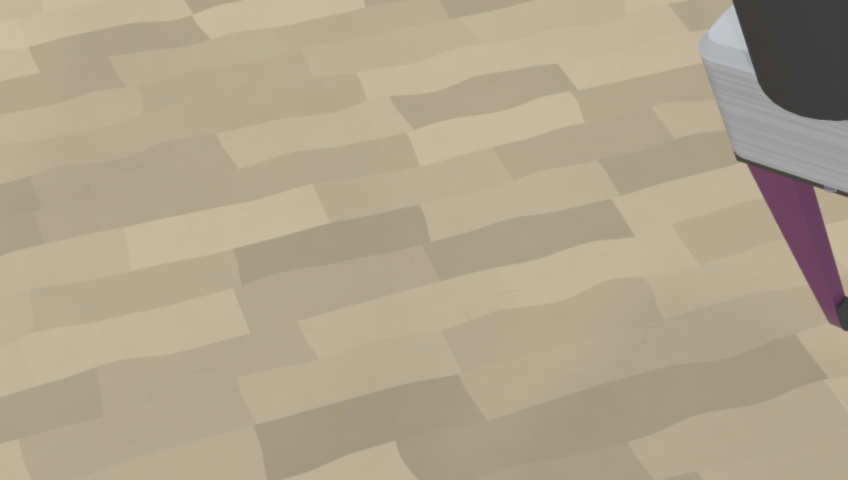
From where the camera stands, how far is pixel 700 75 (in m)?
0.94

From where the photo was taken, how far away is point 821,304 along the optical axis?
0.61 meters

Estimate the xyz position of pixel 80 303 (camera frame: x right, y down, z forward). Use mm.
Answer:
(-181, 33, 789)

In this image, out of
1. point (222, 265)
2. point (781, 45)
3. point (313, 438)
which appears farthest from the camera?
point (222, 265)

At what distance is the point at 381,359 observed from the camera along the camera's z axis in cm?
76.0

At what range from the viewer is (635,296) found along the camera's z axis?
79.4 centimetres

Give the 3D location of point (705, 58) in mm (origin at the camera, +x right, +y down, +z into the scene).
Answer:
(97, -62, 514)

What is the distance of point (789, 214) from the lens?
574 millimetres

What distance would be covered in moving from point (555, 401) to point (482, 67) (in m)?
0.28

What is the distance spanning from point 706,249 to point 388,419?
0.21 metres

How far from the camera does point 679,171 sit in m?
0.87

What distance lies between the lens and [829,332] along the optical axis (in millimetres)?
775

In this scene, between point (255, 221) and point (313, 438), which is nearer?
point (313, 438)

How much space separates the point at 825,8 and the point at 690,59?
52.9 centimetres

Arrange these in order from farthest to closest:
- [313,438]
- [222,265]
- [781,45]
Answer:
[222,265] → [313,438] → [781,45]

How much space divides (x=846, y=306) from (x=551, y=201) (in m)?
0.27

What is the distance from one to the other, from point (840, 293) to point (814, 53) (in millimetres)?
186

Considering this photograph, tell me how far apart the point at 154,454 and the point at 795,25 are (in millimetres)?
401

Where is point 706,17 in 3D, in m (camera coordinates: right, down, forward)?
(0.186, -0.146, 0.985)

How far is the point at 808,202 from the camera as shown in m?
0.56

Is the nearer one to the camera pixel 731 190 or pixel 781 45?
pixel 781 45

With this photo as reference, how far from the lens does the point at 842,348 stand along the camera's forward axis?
2.514 feet
